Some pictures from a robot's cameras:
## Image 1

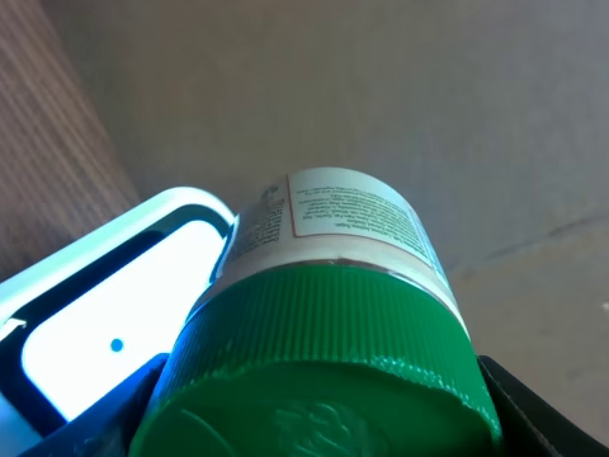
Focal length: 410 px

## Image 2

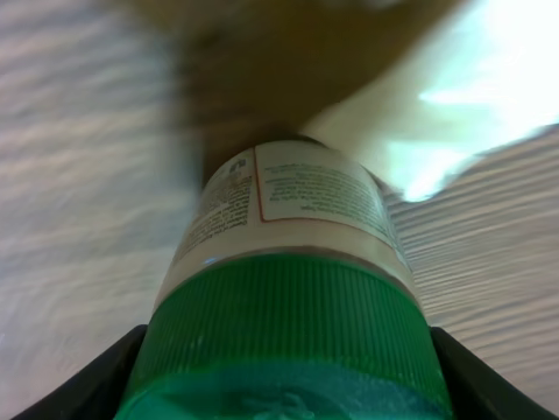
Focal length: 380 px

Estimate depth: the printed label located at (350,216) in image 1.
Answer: 0.092 meters
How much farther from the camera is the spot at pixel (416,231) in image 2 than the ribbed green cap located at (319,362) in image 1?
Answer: 0.088 meters
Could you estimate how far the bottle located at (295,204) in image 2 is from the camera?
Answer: 0.086 meters
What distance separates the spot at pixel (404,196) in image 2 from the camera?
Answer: 0.139 meters
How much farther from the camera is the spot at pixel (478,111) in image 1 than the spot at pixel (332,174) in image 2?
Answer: 0.090 meters
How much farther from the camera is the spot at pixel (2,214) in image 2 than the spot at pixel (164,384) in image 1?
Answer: 0.071 meters
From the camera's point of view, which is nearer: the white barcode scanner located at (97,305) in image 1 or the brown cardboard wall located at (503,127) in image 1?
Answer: the white barcode scanner
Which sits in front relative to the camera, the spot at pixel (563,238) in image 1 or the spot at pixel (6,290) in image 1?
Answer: the spot at pixel (6,290) in image 1
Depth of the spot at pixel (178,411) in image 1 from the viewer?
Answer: 0.064 meters
